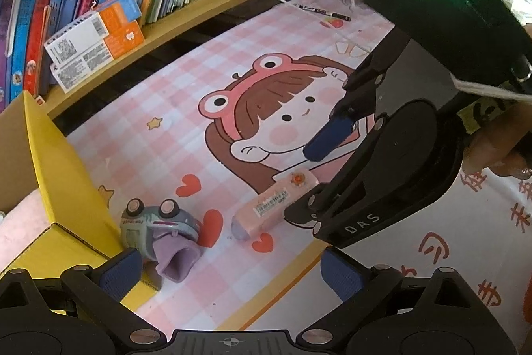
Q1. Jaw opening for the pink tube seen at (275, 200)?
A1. It measures about 2.5 centimeters.

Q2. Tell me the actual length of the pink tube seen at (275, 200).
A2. It's about 7.6 centimeters long.

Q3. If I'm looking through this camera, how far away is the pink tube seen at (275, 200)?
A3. It's 21.7 centimeters away.

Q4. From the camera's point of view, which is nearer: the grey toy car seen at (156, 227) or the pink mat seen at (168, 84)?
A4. The grey toy car sits closer.

